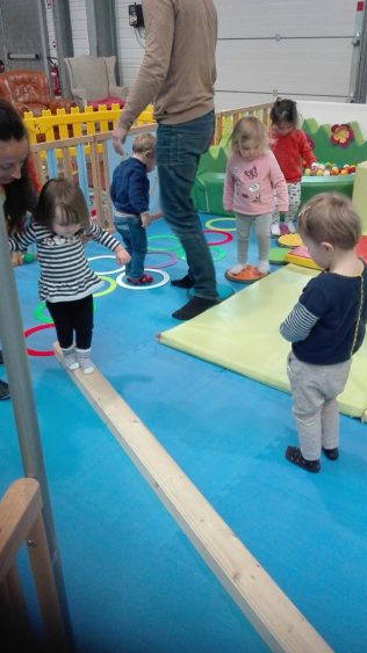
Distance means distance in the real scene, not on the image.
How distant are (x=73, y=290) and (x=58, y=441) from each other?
722mm

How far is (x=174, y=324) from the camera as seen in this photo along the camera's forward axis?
348cm

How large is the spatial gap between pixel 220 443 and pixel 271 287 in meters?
1.63

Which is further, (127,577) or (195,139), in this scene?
(195,139)

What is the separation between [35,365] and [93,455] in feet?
2.94

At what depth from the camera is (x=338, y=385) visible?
6.83 feet

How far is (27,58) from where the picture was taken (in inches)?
491

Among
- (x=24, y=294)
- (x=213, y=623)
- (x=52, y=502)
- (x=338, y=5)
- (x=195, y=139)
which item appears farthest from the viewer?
(x=338, y=5)

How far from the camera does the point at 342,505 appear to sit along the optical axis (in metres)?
2.08

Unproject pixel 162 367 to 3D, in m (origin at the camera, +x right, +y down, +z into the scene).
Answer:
(-0.12, 0.23, 3.01)

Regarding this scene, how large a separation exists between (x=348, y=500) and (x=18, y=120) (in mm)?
1948

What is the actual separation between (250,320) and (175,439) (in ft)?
3.68

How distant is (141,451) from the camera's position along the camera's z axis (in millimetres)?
2282

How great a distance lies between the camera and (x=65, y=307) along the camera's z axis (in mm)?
2747

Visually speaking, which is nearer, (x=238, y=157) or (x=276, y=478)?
(x=276, y=478)

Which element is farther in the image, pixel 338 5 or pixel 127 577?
pixel 338 5

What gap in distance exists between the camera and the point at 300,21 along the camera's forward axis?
26.0ft

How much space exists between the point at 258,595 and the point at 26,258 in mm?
3501

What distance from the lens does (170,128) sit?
3159 mm

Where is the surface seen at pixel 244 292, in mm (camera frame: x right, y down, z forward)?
(426, -235, 3701)

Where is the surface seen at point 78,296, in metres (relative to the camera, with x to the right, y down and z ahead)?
(-0.52, -0.15, 2.61)

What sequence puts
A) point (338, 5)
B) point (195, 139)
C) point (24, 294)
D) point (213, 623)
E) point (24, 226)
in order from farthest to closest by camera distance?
point (338, 5) → point (24, 294) → point (195, 139) → point (24, 226) → point (213, 623)

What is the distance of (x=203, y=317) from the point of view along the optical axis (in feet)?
11.2
